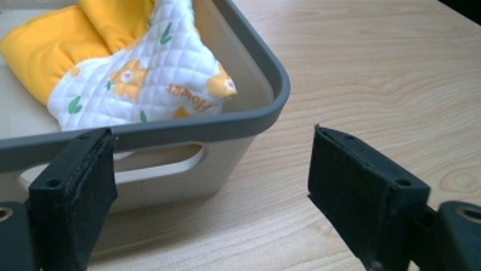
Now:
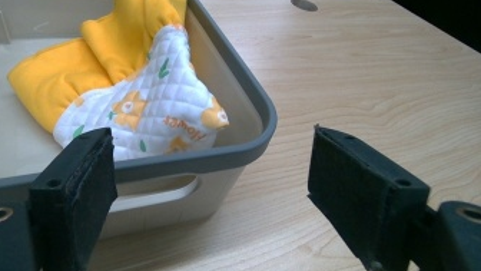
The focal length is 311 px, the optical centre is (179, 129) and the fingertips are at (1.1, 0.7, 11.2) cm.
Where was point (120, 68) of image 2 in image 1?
[119, 36]
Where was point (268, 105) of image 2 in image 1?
[280, 71]
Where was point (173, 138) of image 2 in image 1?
[177, 108]
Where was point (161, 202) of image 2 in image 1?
[163, 175]
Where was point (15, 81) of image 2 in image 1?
[5, 50]
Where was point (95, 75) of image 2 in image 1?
[92, 44]
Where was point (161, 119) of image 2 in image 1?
[163, 88]
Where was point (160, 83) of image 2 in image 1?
[162, 50]
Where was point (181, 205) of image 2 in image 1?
[184, 179]
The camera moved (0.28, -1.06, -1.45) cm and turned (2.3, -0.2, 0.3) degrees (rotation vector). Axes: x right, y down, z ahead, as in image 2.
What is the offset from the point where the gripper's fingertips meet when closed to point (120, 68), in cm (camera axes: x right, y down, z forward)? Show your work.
Match in image 1: (119, 36)
Lens distortion: small
Corrected for the turn = (119, 36) rotated by (-2.3, 0.2, -0.3) degrees = (120, 50)
Disparity in y = 50 - 68 = -18 px
Pixels from centre = 50 - 129 = -79 px
Depth = (focal length * move down - pixels from centre * move ahead) / disparity = (311 * (-1.06) - (-79) * (-1.45)) / (-18) = (-329.66 - 114.55) / (-18) = -444.21 / (-18) = 24.7 cm
Right of the camera = (x - centre x) * depth / focal length = (120 - 179) * 24.7 / 311 = -4.7 cm
Down from the camera = (y - centre y) * depth / focal length = (68 - 129) * 24.7 / 311 = -4.8 cm
From the fingertips = (right, down, depth) - fingertips = (-4.7, -4.8, 24.7) - (1.1, 0.7, 11.2) = (-5.8, -5.5, 13.5) cm
Between the fingers? no
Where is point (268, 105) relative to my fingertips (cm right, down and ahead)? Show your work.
Match in image 1: (280, 71)
Lens distortion: small
Corrected for the turn = (280, 71) rotated by (-2.3, 0.2, -0.3) degrees = (280, 83)
Disparity in y = 83 - 105 = -22 px
Pixels from centre = 83 - 129 = -46 px
Depth = (focal length * move down - pixels from centre * move ahead) / disparity = (311 * (-1.06) - (-46) * (-1.45)) / (-22) = (-329.66 - 66.7) / (-22) = -396.36 / (-22) = 18.0 cm
Right of the camera = (x - centre x) * depth / focal length = (268 - 179) * 18.0 / 311 = 5.2 cm
Down from the camera = (y - centre y) * depth / focal length = (105 - 129) * 18.0 / 311 = -1.4 cm
From the fingertips = (right, down, depth) - fingertips = (5.2, -1.4, 18.0) - (1.1, 0.7, 11.2) = (4.1, -2.1, 6.8) cm
Between the fingers? no
